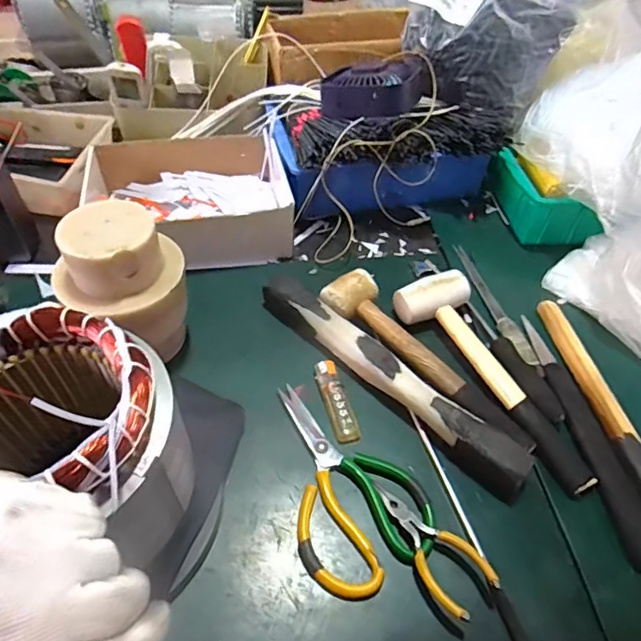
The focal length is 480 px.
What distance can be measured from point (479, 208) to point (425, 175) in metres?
0.150

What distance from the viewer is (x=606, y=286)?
53.8cm

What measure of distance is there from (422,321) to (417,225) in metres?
0.188

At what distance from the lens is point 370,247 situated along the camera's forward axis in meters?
0.647

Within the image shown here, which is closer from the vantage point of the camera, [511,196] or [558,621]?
[558,621]

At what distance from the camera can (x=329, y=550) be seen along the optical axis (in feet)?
1.280

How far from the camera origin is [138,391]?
0.937 feet

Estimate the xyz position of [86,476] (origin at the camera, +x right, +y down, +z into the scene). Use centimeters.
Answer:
(-12.0, 8.0, 24.8)

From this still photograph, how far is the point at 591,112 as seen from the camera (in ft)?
1.834

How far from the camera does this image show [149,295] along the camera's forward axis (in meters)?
0.425

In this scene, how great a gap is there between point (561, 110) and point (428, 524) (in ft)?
1.692

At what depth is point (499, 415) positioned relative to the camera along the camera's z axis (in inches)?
18.05

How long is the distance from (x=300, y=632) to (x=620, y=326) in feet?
1.432

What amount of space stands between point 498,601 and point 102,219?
1.454 feet

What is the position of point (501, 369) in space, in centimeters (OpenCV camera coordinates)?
(18.2, 4.9, 48.7)

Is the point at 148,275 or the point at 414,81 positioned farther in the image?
the point at 414,81

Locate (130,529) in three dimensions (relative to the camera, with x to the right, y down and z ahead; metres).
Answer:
(-0.132, 0.145, 0.335)

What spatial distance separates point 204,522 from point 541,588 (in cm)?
27.1

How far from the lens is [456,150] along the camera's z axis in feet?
2.048

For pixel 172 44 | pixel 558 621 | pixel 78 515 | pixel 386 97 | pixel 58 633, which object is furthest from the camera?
pixel 172 44

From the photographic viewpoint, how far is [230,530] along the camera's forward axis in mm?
400

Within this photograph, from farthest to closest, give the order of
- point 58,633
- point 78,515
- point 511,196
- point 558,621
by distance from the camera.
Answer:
1. point 511,196
2. point 558,621
3. point 78,515
4. point 58,633

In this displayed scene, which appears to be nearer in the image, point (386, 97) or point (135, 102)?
point (386, 97)
